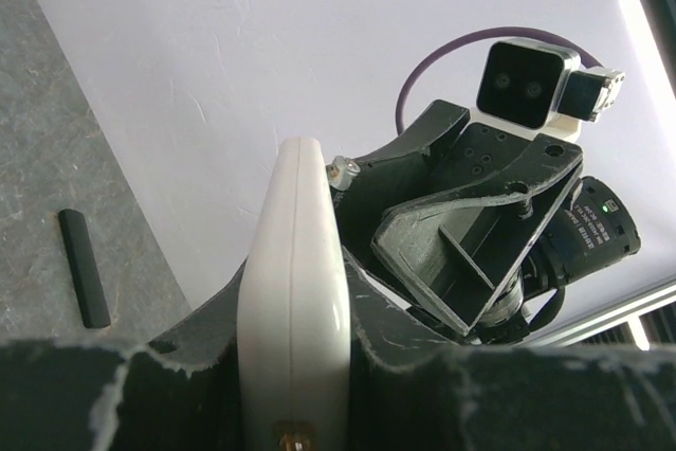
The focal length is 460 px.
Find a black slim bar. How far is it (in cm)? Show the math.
Location: (81, 260)
Opposite edges: (68, 209), (98, 327)
Apparent span = sqrt((98 - 68)**2 + (327 - 209)**2) = 122 px
Physical span ~ 15.0 cm
Distance = focal length * physical span / apparent span = 460 * 15.0 / 122 = 56.6 cm
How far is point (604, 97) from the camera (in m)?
0.24
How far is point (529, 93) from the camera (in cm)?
24.9
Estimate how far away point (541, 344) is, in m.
0.86
